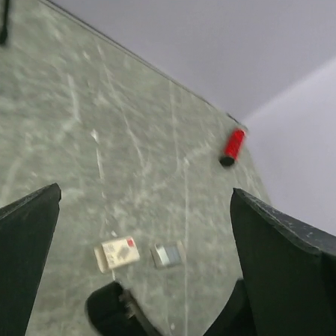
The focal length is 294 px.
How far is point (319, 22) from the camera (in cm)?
75.6
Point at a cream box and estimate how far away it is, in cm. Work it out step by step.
Pixel: (117, 253)
Opposite edges: (97, 260), (136, 246)
Apparent size = sqrt((136 - 97)^2 + (260 - 246)^2) = 41 px
Actual size: about 5.4 cm
Distance = focal length * actual size / apparent size = 294 * 5.4 / 41 = 38.7 cm
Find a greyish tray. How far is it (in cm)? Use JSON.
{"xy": [166, 254], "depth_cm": 42.2}
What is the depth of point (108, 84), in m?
0.57
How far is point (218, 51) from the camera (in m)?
0.79
